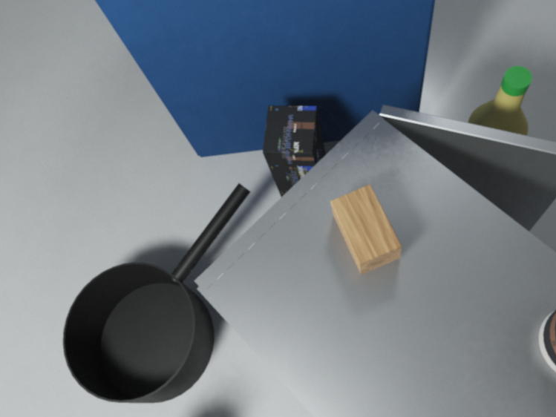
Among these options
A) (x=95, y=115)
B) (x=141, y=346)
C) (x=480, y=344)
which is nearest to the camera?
(x=480, y=344)

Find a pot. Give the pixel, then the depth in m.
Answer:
[144, 326], 0.921 m

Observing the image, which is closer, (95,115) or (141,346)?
(141,346)

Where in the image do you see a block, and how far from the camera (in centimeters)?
(366, 229), 54.7 centimeters

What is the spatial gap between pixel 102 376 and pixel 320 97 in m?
0.55

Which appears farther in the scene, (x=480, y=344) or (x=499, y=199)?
(x=499, y=199)

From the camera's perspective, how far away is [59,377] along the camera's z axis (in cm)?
91.7

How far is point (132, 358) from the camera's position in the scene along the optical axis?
0.91m

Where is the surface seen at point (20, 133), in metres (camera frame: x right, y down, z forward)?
(-0.506, -0.147, 1.104)

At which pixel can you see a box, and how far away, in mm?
[292, 143], 767 mm

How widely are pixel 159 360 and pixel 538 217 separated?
59.9 cm

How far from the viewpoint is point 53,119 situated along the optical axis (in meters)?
1.10

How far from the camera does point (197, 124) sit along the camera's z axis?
91.0cm

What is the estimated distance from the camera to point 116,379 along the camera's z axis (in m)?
0.90

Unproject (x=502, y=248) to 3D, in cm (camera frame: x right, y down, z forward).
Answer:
(22.3, 4.0, 56.1)

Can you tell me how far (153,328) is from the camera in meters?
0.92

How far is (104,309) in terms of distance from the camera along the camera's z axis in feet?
3.00

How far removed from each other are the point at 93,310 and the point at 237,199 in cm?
29.6

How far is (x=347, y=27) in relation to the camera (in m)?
0.71

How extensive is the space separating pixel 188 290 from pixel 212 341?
10.3 cm
